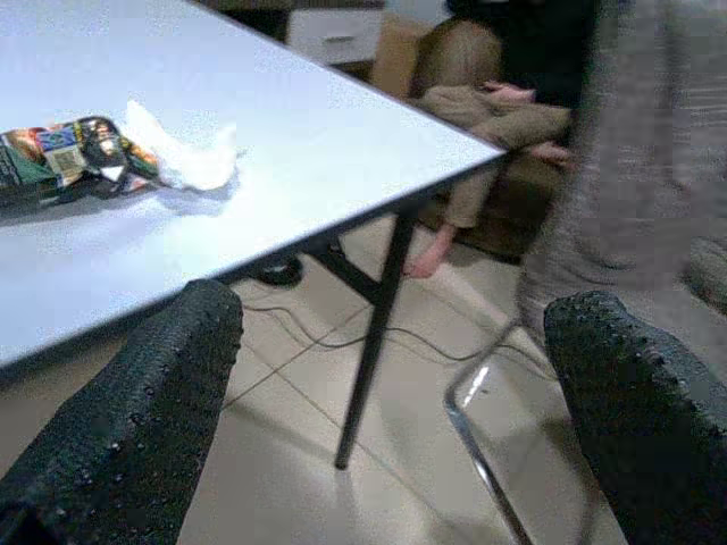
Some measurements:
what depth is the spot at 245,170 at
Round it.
37 cm

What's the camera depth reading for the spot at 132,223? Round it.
30 cm

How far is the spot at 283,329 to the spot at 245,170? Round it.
84 cm

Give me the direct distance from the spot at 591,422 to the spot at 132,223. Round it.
29 cm

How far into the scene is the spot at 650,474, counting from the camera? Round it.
7 cm

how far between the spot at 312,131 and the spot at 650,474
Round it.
43 cm

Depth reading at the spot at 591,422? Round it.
8 cm

